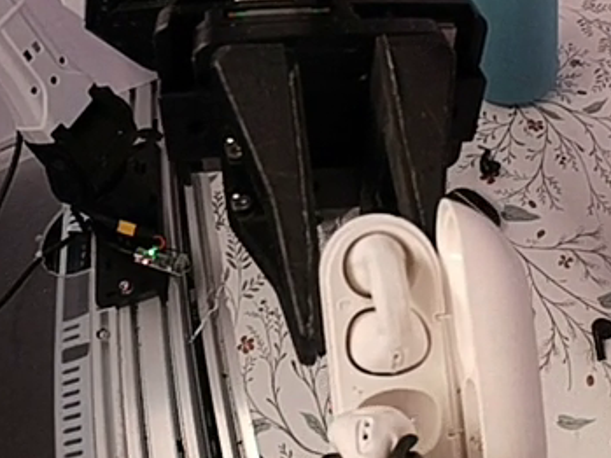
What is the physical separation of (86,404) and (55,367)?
0.06 m

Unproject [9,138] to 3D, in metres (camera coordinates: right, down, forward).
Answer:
(-0.385, -0.108, 0.705)

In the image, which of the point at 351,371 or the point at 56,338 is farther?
the point at 56,338

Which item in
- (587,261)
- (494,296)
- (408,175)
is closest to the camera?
(494,296)

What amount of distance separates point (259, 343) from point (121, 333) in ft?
0.42

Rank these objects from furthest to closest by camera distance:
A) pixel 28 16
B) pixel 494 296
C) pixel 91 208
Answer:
pixel 91 208, pixel 28 16, pixel 494 296

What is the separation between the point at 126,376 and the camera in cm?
47.1

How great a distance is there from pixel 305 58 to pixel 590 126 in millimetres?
441

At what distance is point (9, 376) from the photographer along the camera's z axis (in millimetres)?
498

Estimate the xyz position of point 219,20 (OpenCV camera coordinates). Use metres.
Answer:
(-0.025, -0.057, 0.158)

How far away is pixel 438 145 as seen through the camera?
0.14 metres

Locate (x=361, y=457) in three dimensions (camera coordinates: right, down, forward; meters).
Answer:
(0.008, 0.036, 0.090)

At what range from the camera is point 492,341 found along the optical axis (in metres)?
0.10

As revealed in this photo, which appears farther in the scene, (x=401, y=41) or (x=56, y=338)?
(x=56, y=338)

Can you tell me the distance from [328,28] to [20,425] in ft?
1.51

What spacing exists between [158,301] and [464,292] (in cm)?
44.0

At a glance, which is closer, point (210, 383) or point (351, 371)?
point (351, 371)

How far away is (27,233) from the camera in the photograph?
0.60 metres

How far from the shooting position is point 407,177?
0.14m

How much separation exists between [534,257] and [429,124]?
340 millimetres

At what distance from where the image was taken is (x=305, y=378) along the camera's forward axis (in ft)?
1.42

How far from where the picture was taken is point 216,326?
48.3 centimetres

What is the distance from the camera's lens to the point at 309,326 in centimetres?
12.3
